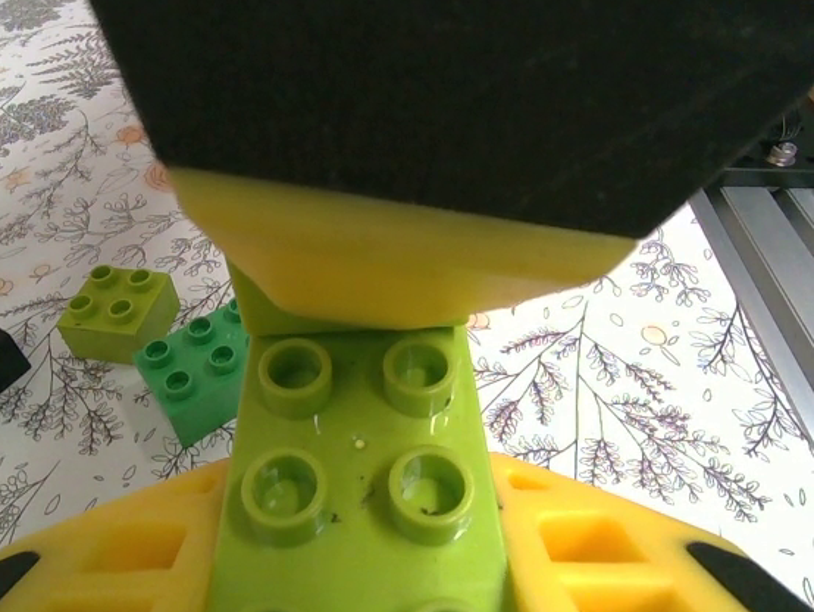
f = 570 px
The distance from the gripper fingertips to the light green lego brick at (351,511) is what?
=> 3.2 cm
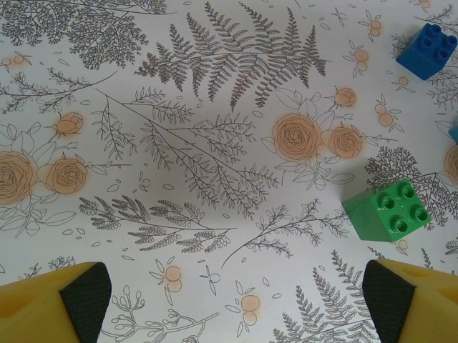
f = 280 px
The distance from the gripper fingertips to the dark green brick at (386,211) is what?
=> 12.8 cm
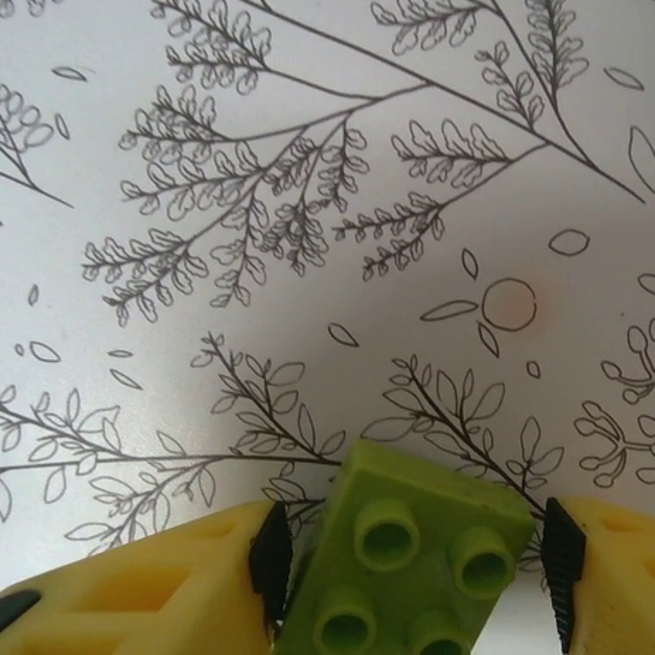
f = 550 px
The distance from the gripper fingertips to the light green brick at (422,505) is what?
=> 1.1 cm
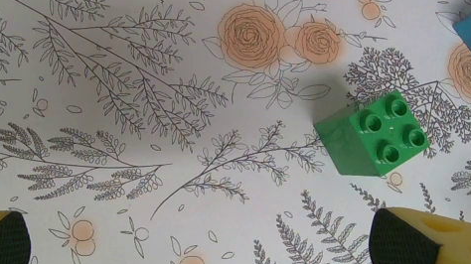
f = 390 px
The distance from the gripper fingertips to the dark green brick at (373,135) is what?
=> 12.2 cm
